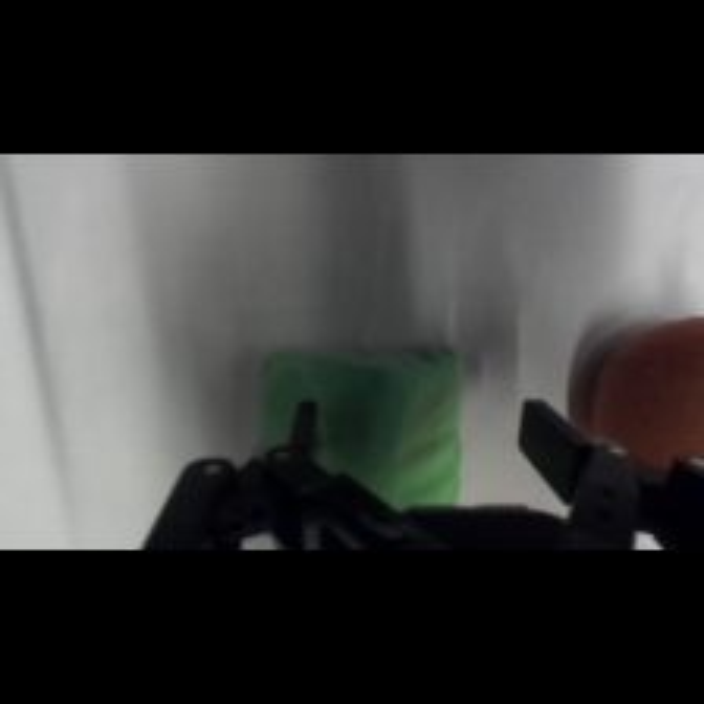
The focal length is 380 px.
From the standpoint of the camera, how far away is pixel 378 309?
0.603 ft

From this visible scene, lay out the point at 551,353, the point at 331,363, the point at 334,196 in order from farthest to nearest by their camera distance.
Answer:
the point at 551,353, the point at 334,196, the point at 331,363

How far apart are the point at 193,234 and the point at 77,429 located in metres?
0.10

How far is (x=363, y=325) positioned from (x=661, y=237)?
16.6 cm

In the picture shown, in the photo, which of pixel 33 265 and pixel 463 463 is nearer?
pixel 33 265

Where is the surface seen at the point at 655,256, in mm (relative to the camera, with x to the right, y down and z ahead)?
(160, -54, 202)

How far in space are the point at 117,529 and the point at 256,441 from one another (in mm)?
77

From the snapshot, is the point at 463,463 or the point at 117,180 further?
the point at 463,463

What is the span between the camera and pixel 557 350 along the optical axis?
20.1 cm

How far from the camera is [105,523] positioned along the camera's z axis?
0.18m

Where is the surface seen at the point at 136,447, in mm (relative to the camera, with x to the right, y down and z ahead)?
(-101, 42, 176)

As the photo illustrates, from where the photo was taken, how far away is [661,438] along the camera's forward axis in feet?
0.54

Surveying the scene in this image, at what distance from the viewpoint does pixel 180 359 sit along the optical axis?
174 millimetres

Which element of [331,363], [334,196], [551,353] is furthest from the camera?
[551,353]

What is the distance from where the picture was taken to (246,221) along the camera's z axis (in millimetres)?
169

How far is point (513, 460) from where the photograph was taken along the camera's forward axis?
0.21 m

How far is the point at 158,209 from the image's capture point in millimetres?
163

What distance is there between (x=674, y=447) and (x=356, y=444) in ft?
0.44

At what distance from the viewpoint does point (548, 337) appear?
0.654 ft

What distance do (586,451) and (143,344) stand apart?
177mm

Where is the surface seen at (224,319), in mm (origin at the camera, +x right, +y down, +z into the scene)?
(-59, -17, 174)

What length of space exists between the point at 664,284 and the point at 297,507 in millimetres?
227
